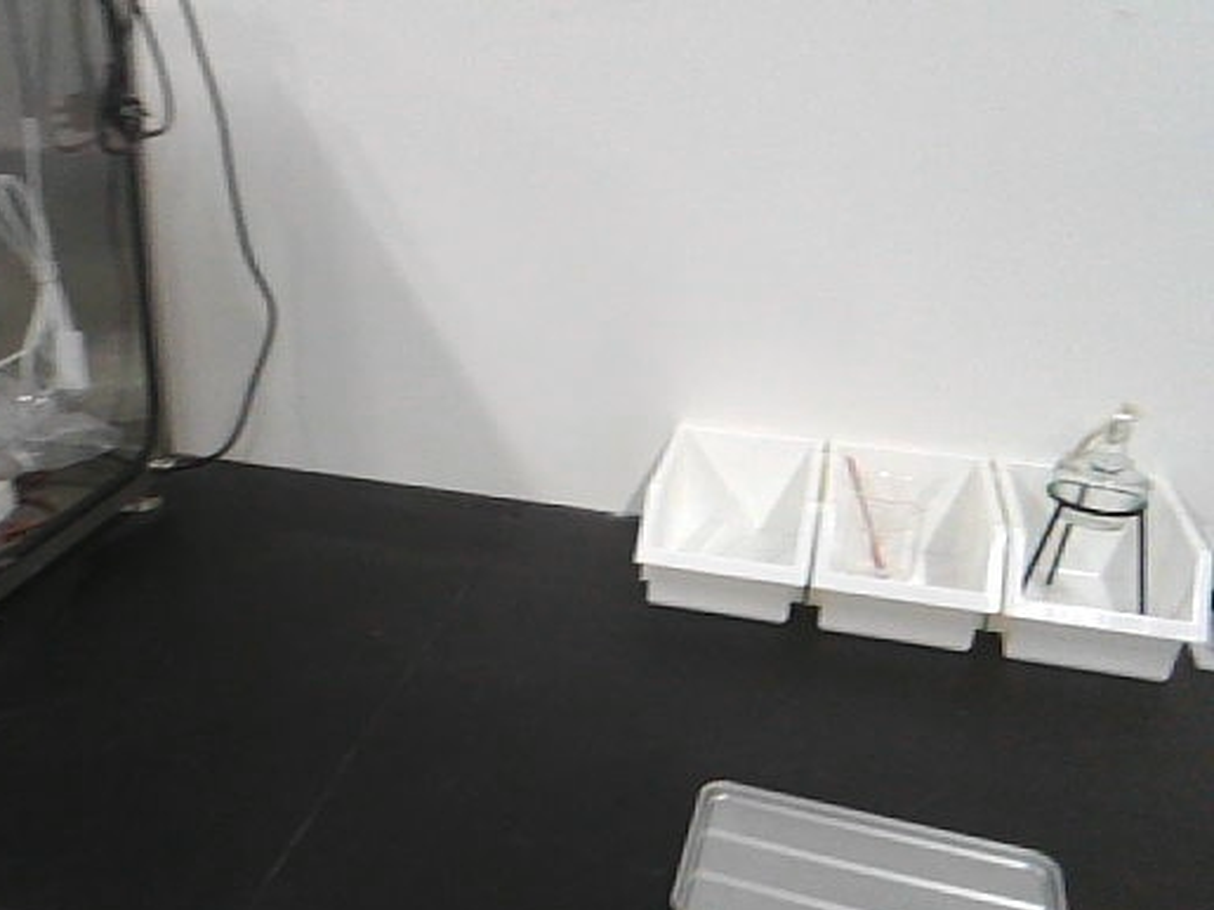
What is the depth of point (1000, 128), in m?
1.063
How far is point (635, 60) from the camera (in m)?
1.141
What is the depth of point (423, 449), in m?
1.377
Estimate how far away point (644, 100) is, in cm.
115.0
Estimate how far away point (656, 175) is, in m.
1.175
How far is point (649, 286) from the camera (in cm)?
121.8
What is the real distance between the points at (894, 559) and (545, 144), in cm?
55.5
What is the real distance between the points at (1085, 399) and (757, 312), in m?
0.323
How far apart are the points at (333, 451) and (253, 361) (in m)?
0.144
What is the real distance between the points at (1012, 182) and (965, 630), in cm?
41.9
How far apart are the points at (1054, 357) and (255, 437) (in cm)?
88.9
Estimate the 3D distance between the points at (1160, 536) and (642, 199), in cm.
59.0
